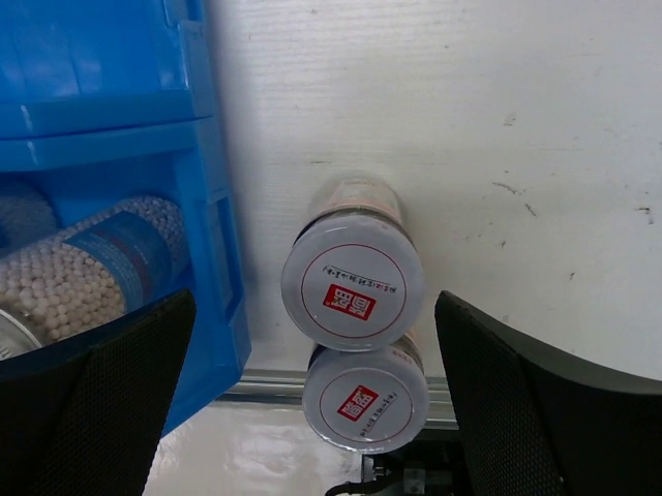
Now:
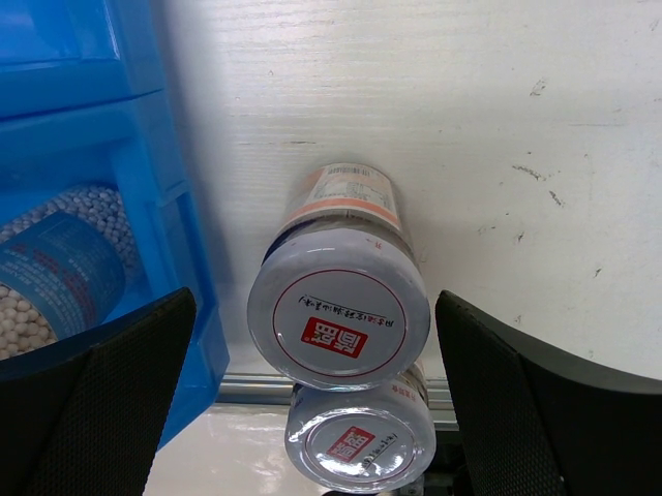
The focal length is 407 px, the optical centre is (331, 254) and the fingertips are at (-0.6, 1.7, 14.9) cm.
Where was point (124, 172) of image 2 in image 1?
[182, 175]
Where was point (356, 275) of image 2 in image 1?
[368, 249]
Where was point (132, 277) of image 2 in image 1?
[176, 269]
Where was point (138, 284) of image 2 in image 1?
[180, 275]
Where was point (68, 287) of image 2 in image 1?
[134, 266]
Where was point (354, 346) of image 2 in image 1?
[365, 310]
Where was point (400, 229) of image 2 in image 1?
[403, 225]
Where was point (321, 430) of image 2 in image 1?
[334, 388]
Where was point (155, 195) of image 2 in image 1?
[206, 194]
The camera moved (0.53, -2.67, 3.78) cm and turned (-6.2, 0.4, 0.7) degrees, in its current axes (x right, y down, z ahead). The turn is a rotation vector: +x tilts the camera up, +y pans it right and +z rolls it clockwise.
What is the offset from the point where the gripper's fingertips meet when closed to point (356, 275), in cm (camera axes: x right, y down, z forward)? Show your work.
In image 1: (368, 249)
Lens distortion: small
Corrected for the turn = (368, 249) rotated by (6.2, -0.4, -0.7) degrees = (365, 204)
Shift in y = 204 - 275 = -71 px
Pixels from centre = 204 - 254 = -50 px
Depth = (focal length * move down - pixels from centre * move ahead) / shift = (407 * (-2.67) - (-50) * 3.78) / (-71) = (-1086.69 - (-189)) / (-71) = -897.69 / (-71) = 12.6 cm
Right of the camera = (x - centre x) * depth / focal length = (356 - 331) * 12.6 / 407 = 0.8 cm
Down from the camera = (y - centre y) * depth / focal length = (275 - 254) * 12.6 / 407 = 0.7 cm
From the fingertips = (right, down, depth) - fingertips = (0.8, 0.7, 12.6) - (-0.6, 1.7, 14.9) = (1.4, -1.0, -2.3) cm
Between the fingers? no
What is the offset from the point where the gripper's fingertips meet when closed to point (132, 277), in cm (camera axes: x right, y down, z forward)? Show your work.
In image 1: (176, 269)
Lens distortion: small
Corrected for the turn = (176, 269) rotated by (6.2, -0.4, -0.7) degrees = (172, 227)
Shift in y = 227 - 277 = -50 px
Pixels from centre = 227 - 254 = -27 px
Depth = (focal length * move down - pixels from centre * move ahead) / shift = (407 * (-2.67) - (-27) * 3.78) / (-50) = (-1086.69 - (-102.06)) / (-50) = -984.63 / (-50) = 19.7 cm
Right of the camera = (x - centre x) * depth / focal length = (132 - 331) * 19.7 / 407 = -9.6 cm
Down from the camera = (y - centre y) * depth / focal length = (277 - 254) * 19.7 / 407 = 1.1 cm
From the fingertips = (right, down, depth) - fingertips = (-9.6, 1.1, 19.7) - (-0.6, 1.7, 14.9) = (-9.0, -0.6, 4.8) cm
Between the fingers? no
